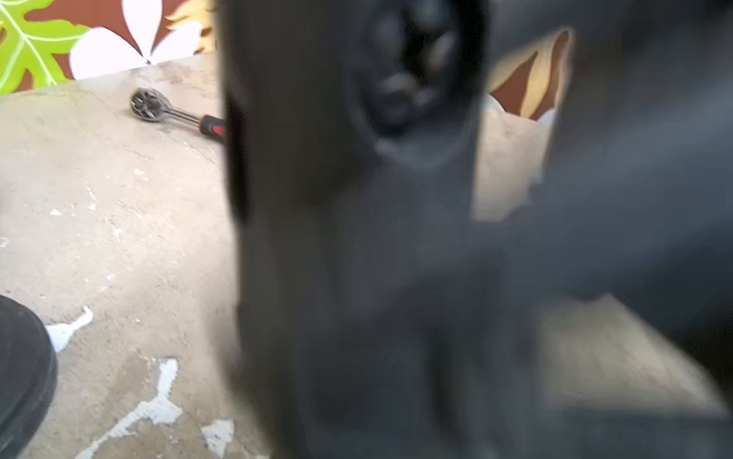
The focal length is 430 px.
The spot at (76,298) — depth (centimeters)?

21.6 cm

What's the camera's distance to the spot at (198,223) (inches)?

11.3 in

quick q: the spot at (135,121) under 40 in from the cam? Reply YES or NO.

YES

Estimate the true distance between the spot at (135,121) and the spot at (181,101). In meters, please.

0.072 m

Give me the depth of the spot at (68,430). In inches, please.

6.4 in

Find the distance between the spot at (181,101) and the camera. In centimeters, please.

46.7 cm

